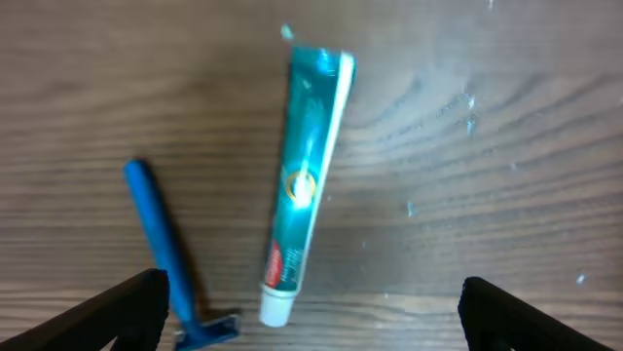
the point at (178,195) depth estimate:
18cm
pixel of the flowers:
flowers not visible
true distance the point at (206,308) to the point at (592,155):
23cm
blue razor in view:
yes
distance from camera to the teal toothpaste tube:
16cm
